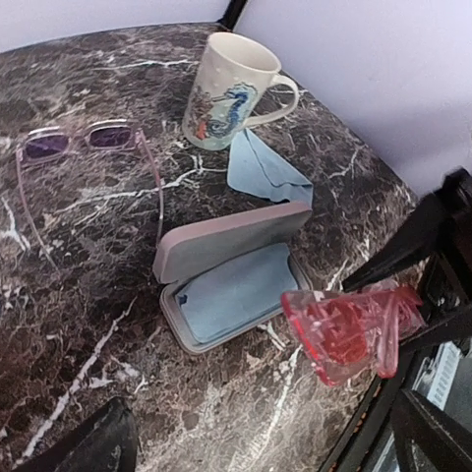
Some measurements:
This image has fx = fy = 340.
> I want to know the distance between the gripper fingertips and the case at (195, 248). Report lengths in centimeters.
The separation between the fingertips and the case at (195, 248) measures 19.3 cm.
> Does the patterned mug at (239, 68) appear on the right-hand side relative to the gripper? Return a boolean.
false
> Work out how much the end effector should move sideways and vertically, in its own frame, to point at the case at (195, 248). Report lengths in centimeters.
The in-plane displacement from the gripper axis to the case at (195, 248) amounts to 5.5 cm to the left and 3.1 cm down.
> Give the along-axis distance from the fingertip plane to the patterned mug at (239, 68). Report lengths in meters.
Looking down the gripper's axis, the fingertips are behind the patterned mug at (239, 68) by 0.316 m.
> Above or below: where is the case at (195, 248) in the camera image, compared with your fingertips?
The case at (195, 248) appears above the fingertips in the camera image.
